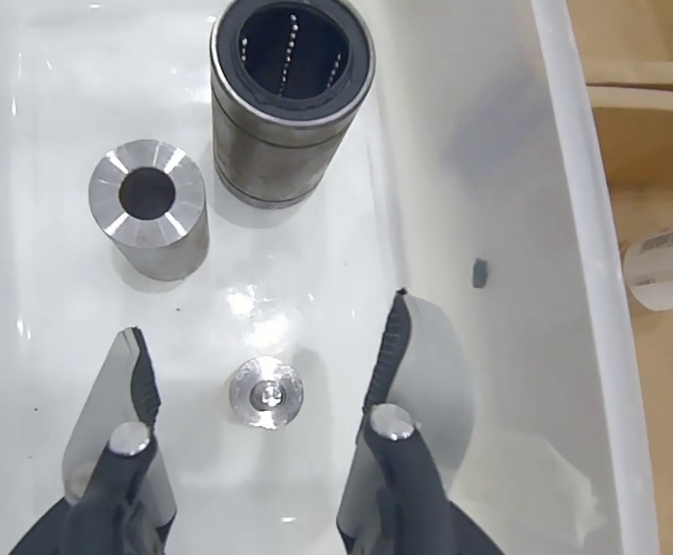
Q: Which is farther from the spot the photo was taken from, the spot at pixel [433, 234] or the shorter steel bushing at [151, 208]?
A: The spot at pixel [433, 234].
Q: Distance of the spot at pixel [518, 163] from the lens?
A: 0.137 m.
Q: Camera distance of the small round metal cap at [266, 394]?
A: 0.176 m.
Q: Compute the depth difference, the spot at pixel [334, 226] minus the spot at pixel [486, 9].
A: 0.057 m.
Q: The spot at pixel [504, 383]: less than 0.081 m from camera? (yes/no)
A: No.
Q: Give the depth of the spot at pixel [483, 95] relative to the camera.
A: 0.151 m.
Q: Find the distance between the spot at pixel [19, 234] and the camera.
A: 0.170 m.
Q: Let me check the distance from the small round metal cap at [266, 394] to the shorter steel bushing at [151, 208].
A: 0.087 m.
